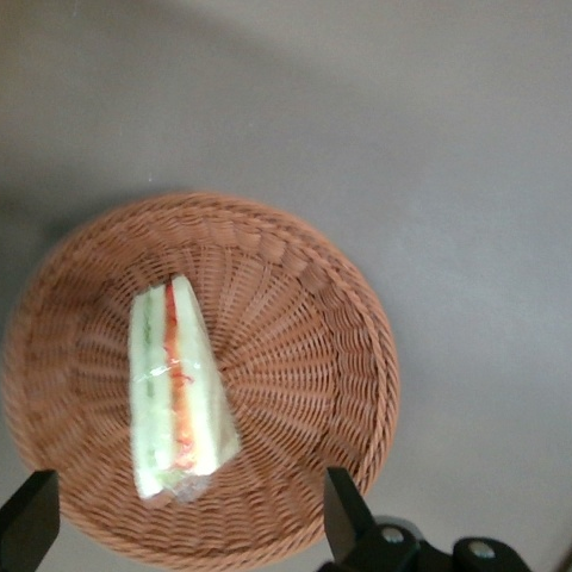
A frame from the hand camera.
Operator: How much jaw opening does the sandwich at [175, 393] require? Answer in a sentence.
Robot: Measured across, the sandwich at [175, 393] comes to 6.3 cm.
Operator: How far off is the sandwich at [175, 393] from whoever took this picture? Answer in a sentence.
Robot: The range from the camera to the sandwich at [175, 393] is 29.7 cm.
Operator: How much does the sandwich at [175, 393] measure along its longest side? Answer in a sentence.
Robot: Along its longest axis, the sandwich at [175, 393] measures 15.4 cm.
